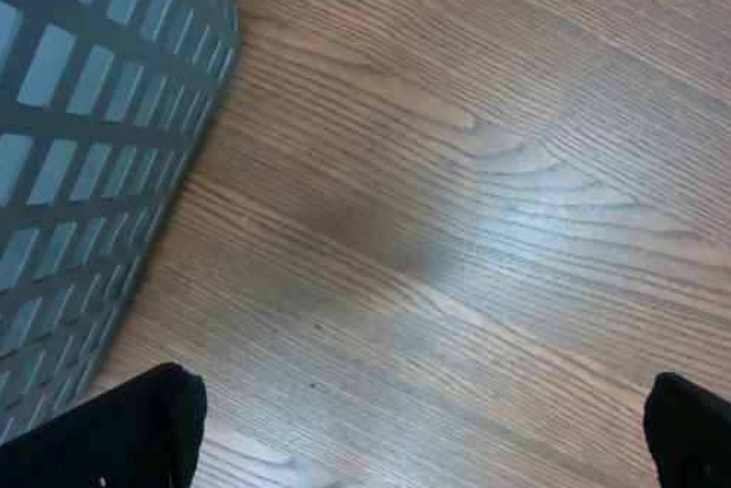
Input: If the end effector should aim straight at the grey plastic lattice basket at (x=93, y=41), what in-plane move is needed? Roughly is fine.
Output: Left by 11 centimetres, up by 6 centimetres
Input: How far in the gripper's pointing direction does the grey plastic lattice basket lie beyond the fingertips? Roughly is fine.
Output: Approx. 11 centimetres
